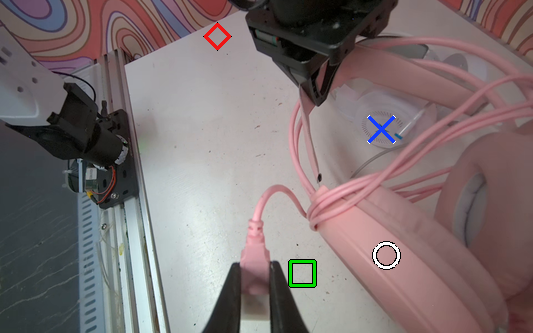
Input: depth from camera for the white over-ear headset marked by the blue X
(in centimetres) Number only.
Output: 26.6
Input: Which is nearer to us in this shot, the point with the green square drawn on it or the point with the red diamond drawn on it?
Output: point with the green square drawn on it
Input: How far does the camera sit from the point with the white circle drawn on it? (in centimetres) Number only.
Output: 9.2
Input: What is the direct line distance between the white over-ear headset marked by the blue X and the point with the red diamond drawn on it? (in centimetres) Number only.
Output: 42.5
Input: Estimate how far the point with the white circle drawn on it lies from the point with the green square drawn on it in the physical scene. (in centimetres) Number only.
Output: 19.8
